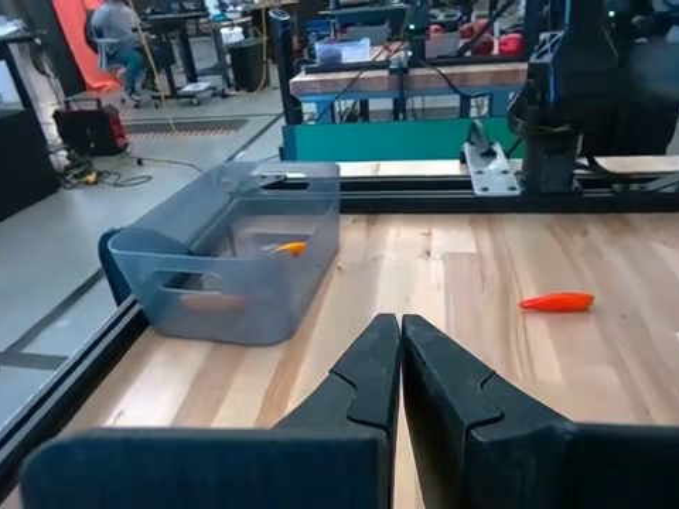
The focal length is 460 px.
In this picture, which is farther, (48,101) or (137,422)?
(48,101)

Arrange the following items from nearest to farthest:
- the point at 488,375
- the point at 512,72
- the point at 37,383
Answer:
1. the point at 488,375
2. the point at 512,72
3. the point at 37,383

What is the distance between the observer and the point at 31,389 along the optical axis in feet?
5.286

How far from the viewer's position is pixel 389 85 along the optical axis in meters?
1.458

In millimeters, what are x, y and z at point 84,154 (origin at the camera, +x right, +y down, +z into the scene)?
(-2107, -825, 3870)

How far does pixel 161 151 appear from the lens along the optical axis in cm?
392.0

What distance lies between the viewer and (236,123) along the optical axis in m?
4.566

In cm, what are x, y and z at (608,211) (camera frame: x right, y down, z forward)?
(29.2, -4.7, 48.1)

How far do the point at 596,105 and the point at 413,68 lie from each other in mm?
1121

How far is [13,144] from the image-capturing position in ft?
10.264

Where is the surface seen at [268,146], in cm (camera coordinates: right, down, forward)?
(-58.4, -89.0, 380.8)

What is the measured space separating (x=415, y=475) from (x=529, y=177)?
36.9 cm

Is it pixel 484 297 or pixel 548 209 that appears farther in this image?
pixel 548 209

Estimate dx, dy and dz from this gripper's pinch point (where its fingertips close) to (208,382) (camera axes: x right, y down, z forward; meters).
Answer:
(-0.106, 0.070, 0.215)

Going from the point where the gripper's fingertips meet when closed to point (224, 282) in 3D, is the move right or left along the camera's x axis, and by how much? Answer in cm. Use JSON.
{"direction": "left", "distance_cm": 9.5}

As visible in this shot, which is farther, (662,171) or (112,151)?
(112,151)

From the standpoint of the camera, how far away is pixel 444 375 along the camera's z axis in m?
0.072

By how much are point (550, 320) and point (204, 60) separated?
600.5cm

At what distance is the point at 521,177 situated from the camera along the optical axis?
0.520 meters

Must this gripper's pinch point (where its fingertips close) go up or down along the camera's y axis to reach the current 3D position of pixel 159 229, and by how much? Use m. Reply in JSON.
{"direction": "up", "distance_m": 0.042}

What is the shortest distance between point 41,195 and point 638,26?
12.434 ft

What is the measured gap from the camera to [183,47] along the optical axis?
205.73 inches

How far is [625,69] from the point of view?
1.338 ft

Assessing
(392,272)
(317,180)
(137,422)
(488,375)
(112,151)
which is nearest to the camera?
(488,375)

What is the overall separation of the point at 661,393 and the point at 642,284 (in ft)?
0.413

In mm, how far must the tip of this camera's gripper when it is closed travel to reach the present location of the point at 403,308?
270

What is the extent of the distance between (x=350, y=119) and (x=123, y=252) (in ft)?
4.435
